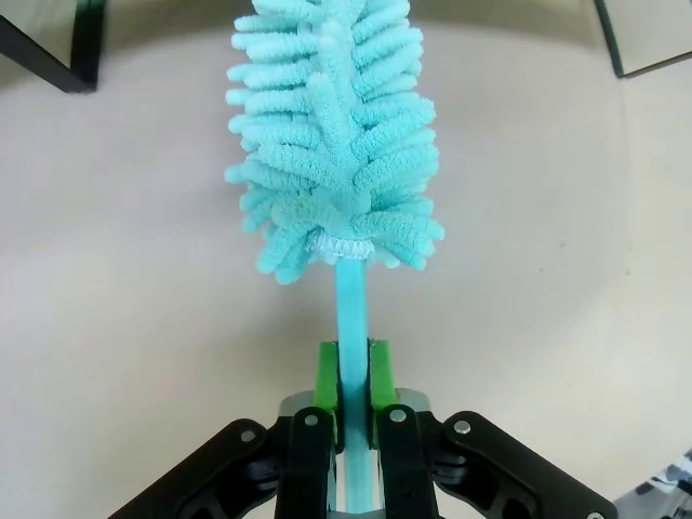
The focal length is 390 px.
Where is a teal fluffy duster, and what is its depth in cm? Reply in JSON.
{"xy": [330, 142], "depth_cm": 11.6}
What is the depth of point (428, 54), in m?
0.217
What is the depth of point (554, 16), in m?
0.228
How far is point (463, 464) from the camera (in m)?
0.095
